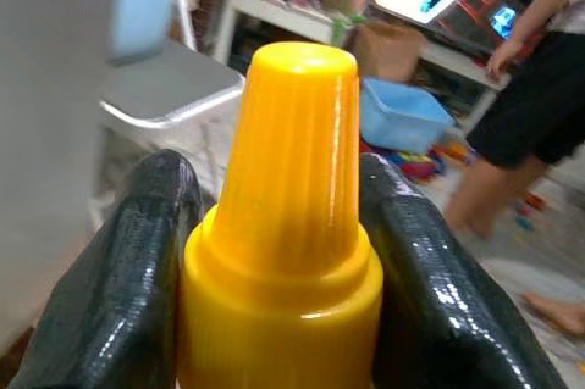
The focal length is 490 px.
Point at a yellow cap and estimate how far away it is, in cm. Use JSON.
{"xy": [291, 215], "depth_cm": 6.1}
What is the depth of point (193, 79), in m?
1.036
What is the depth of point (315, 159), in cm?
6.0
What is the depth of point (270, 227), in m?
0.062
